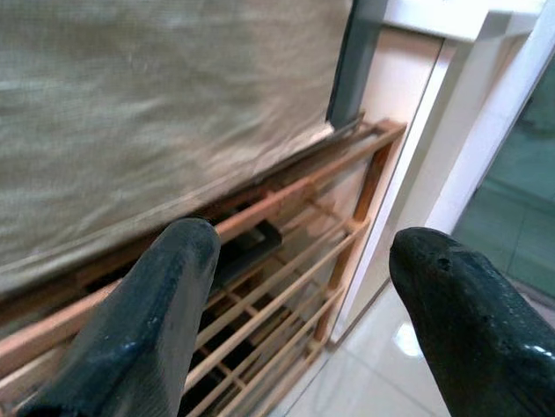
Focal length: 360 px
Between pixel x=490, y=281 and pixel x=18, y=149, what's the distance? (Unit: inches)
7.3 inches
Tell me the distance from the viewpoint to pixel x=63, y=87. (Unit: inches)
6.3 inches
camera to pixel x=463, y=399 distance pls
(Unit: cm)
7.0 centimeters
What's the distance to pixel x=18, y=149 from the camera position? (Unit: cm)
15.7 centimeters
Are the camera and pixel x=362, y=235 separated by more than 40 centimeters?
Yes
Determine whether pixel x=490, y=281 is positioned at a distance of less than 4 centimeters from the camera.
No
